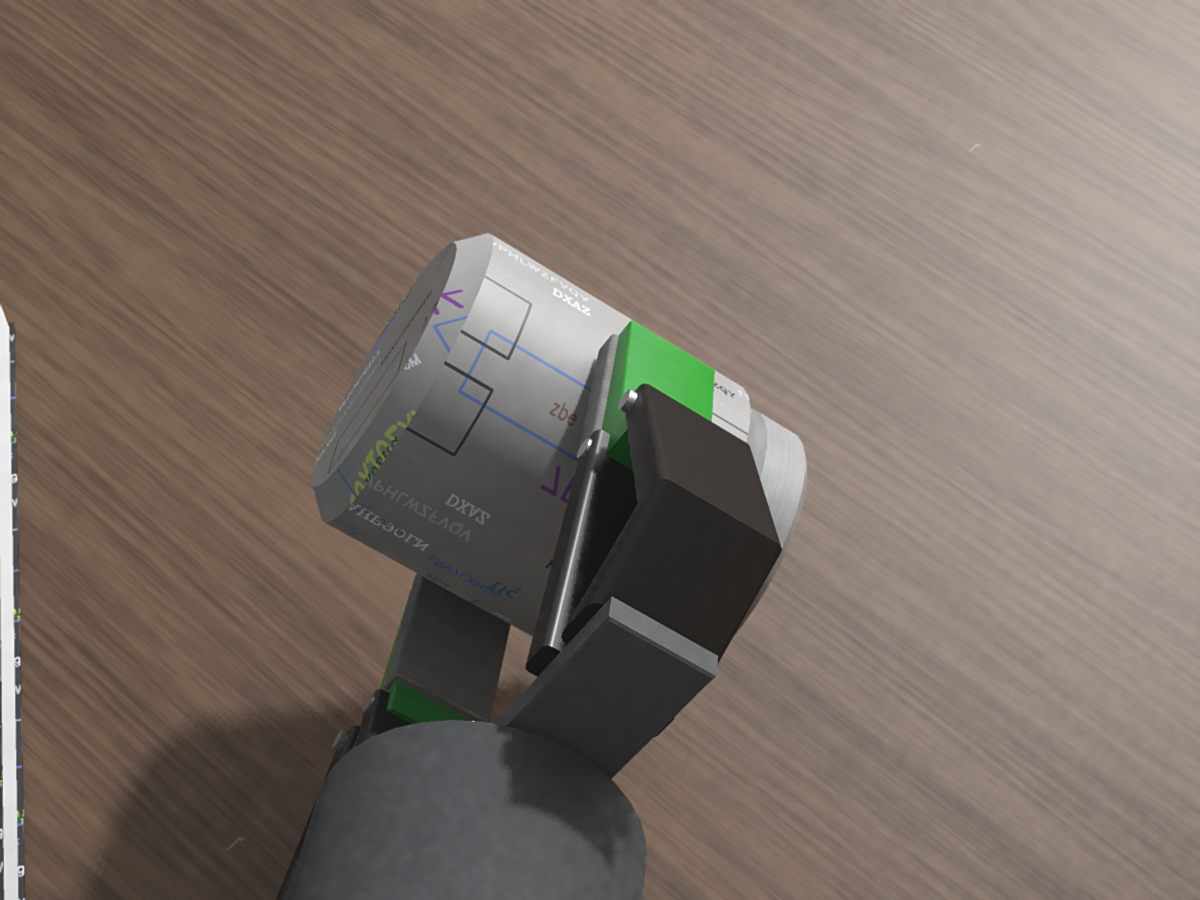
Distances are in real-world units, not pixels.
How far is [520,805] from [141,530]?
0.23 m

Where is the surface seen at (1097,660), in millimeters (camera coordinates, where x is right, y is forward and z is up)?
(134, 510, -57)

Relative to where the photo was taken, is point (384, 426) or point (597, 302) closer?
point (384, 426)

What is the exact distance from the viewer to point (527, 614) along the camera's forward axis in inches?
16.92

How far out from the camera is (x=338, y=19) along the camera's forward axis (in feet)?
2.11

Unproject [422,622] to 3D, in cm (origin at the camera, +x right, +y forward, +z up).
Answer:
(-4.2, 44.4, -4.1)

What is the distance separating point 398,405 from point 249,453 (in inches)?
5.92

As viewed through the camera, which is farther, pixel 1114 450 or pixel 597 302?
pixel 1114 450

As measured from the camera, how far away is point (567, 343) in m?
0.41

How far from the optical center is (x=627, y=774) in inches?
19.20

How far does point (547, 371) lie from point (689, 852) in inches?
5.50

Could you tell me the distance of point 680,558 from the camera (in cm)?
32.9

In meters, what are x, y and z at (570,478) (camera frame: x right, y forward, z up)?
(-0.006, 0.410, -0.006)

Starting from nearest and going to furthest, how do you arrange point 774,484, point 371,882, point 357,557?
point 371,882
point 774,484
point 357,557

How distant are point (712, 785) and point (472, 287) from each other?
0.15 meters

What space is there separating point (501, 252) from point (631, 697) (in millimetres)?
130

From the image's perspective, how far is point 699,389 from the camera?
1.333ft

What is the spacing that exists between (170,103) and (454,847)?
1.224 ft

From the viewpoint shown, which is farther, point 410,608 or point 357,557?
point 357,557

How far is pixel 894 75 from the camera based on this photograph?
63.6 cm

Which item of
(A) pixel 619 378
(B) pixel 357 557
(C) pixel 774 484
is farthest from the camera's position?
(B) pixel 357 557

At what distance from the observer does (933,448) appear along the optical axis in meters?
0.55

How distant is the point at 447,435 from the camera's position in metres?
0.40
